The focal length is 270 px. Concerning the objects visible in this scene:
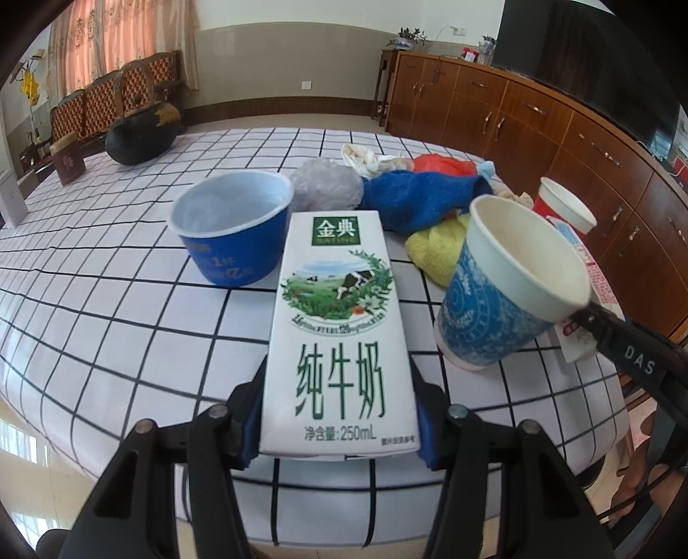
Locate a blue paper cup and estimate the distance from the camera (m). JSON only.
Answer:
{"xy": [508, 283], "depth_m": 0.089}

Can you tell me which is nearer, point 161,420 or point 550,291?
point 550,291

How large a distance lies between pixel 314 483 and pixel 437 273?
15.4 centimetres

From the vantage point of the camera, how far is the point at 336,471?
0.104 m

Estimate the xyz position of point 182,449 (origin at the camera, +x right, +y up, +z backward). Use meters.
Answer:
(-0.047, -0.048, -0.060)

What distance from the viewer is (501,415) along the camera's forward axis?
0.123m

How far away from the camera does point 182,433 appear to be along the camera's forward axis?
6.5 cm

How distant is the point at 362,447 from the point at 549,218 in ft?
0.780

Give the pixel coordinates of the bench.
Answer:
(101, 106)

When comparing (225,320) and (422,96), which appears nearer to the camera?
(225,320)

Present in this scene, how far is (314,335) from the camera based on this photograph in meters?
0.098

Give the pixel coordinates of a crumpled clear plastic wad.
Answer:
[326,183]

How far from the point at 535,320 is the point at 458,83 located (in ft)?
5.187

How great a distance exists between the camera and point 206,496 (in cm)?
4.1

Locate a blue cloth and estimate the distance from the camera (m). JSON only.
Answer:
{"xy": [417, 198], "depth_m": 0.172}

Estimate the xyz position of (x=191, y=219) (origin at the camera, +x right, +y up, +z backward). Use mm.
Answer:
(-106, 54, -166)

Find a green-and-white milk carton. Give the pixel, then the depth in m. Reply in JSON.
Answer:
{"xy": [339, 326], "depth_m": 0.100}

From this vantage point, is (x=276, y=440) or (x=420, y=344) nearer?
(x=276, y=440)

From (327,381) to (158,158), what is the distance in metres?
0.450

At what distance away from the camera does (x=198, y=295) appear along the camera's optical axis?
0.162m

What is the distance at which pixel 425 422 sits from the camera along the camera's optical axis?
2.89 inches

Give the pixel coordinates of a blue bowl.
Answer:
[232, 227]

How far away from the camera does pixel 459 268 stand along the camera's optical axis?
0.122m
